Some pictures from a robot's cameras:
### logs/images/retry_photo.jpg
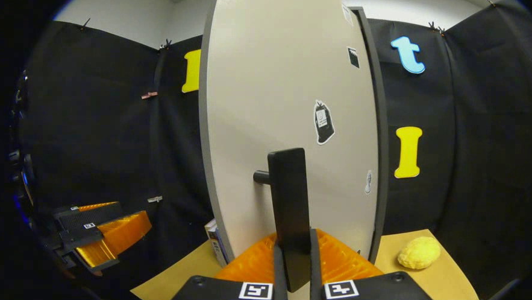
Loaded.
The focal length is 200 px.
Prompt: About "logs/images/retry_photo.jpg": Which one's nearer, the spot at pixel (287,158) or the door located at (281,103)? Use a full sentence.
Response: Comparing the spot at pixel (287,158) with the door located at (281,103), the nearer to the camera is the spot at pixel (287,158).

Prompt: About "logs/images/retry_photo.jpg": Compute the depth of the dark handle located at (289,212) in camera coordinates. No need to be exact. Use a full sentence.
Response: The camera depth at the dark handle located at (289,212) is 11 centimeters.

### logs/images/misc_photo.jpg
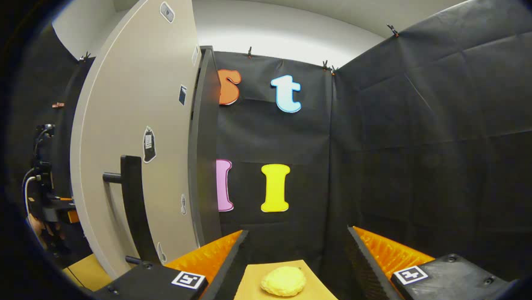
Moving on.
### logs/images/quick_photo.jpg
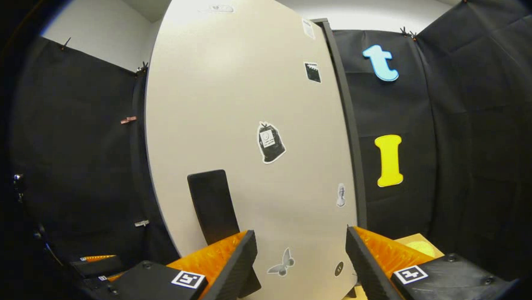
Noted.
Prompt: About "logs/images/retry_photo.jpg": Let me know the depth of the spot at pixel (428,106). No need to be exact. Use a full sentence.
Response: The spot at pixel (428,106) sits 69 centimeters from the camera.

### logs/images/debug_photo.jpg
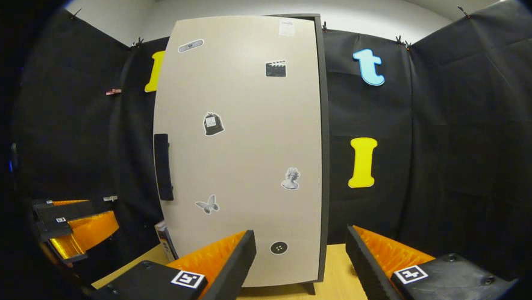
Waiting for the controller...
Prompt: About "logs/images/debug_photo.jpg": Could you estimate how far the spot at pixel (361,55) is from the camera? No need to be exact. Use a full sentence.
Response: The picture puts the spot at pixel (361,55) at a depth of 84 centimeters.

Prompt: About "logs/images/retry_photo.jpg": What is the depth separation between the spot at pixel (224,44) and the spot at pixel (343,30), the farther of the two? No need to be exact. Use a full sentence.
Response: Relative to the camera, the spot at pixel (343,30) is deeper than the spot at pixel (224,44) by 13 centimeters.

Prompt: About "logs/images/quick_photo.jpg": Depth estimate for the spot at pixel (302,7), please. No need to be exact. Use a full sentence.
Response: The camera is separated from the spot at pixel (302,7) by 96 centimeters.

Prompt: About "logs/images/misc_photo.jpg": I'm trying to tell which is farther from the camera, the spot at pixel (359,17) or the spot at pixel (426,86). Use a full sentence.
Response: Of the spot at pixel (359,17) and the spot at pixel (426,86), the one sitting further away is the spot at pixel (359,17).

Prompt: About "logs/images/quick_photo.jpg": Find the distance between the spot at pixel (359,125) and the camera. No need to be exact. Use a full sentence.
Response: The distance from the camera to the spot at pixel (359,125) comes out to 84 centimeters.

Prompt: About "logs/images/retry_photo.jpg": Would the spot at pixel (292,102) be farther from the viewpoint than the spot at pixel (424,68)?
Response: no

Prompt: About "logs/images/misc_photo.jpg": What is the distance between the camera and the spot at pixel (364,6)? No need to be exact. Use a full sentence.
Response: From the lens, the spot at pixel (364,6) is about 116 centimeters away.

